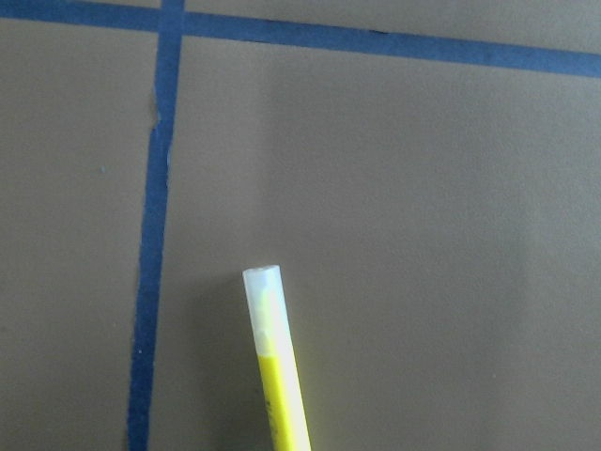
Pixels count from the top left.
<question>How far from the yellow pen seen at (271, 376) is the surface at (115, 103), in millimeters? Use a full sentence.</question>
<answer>The surface at (115, 103) and the yellow pen seen at (271, 376) are 133 mm apart.</answer>
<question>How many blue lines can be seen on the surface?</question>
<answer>Two</answer>
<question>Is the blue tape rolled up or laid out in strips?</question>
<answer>The blue tape is laid out in strips.</answer>
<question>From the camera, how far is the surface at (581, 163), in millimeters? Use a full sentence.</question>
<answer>Along the camera's viewing axis, the surface at (581, 163) is 193 mm out.</answer>
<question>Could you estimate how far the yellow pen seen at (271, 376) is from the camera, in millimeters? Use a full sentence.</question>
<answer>As far as I can tell, the yellow pen seen at (271, 376) is 178 mm from the camera.</answer>
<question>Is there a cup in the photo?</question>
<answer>No, there is no cup in view.</answer>
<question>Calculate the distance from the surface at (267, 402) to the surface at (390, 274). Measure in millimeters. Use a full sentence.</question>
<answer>The estimated distance from the surface at (390, 274) to the surface at (267, 402) is 75 mm.</answer>
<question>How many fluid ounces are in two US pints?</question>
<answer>32 fluid ounces</answer>
